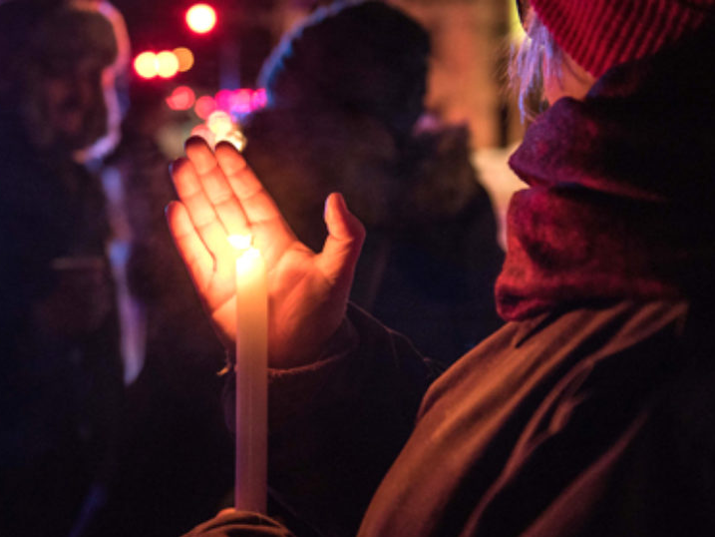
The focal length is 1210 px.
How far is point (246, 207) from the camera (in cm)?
102.2
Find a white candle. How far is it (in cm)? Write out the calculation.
Location: (250, 382)
Endpoints: (250, 249), (250, 509)
Size in pixels = 509 − 249 = 260 px
Real size ≈ 20.5 cm
Depth = focal length × real size ÷ size in pixels = 1210 × 20.5 ÷ 260 = 95.4 cm
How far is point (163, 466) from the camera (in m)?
1.275
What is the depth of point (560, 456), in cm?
83.6
